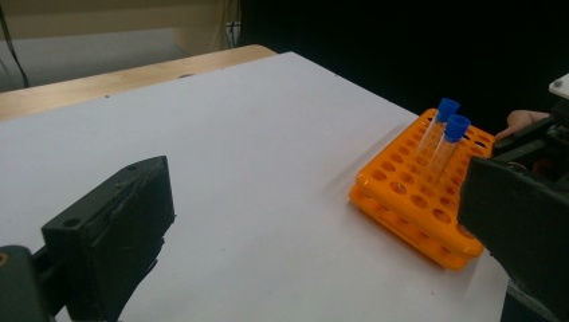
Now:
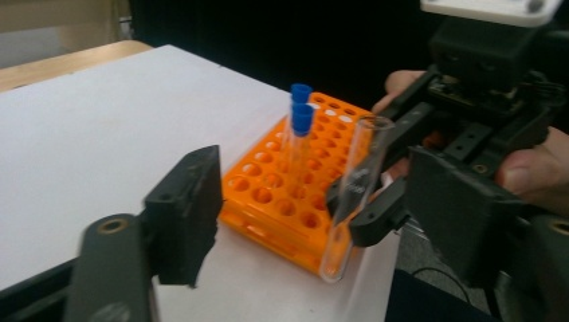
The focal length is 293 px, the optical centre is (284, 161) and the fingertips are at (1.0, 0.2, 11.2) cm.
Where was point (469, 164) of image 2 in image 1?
out of view
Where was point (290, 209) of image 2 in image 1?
[423, 203]
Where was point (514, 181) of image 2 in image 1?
out of view
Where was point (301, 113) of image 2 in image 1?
[457, 122]
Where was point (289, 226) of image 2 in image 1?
[423, 216]
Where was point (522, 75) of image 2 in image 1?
out of view
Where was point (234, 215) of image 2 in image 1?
[371, 199]
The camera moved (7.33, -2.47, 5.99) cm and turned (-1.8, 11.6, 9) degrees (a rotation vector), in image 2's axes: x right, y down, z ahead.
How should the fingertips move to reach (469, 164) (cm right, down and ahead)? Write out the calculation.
Same point in image 1: out of view, so can't triangulate
Depth by eye ≈ 15.0 cm
Right of the camera = (x − centre x) × depth ÷ focal length = (469 − 284) × 15.0 ÷ 293 = 9.5 cm
Down from the camera = (y − centre y) × depth ÷ focal length = (164 − 161) × 15.0 ÷ 293 = 0.2 cm
From the fingertips = (right, down, depth) − fingertips = (9.5, 0.2, 15.0) − (1.0, 0.2, 11.2) = (8.5, 0.0, 3.8) cm
Between the fingers? no
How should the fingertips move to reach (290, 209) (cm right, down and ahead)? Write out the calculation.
Same point in image 1: (423, 203)
Lens distortion: small
Without the rotation = (423, 203) rotated by (1.8, -11.6, -9) degrees = (359, 175)
Shift in x = 359 − 290 = 69 px
Pixels from centre = 359 − 284 = 75 px
Depth = (focal length × move right − pixels from centre × move ahead) ÷ shift = (293 × 7.33 − 75 × 5.99) ÷ 69 = (2147.69 − 449.25) ÷ 69 = 1698.44 ÷ 69 = 24.6 cm
Right of the camera = (x − centre x) × depth ÷ focal length = (290 − 284) × 24.6 ÷ 293 = 0.5 cm
Down from the camera = (y − centre y) × depth ÷ focal length = (209 − 161) × 24.6 ÷ 293 = 4.0 cm
From the fingertips = (right, down, depth) − fingertips = (0.5, 4.0, 24.6) − (1.0, 0.2, 11.2) = (-0.5, 3.8, 13.4) cm
Between the fingers? no
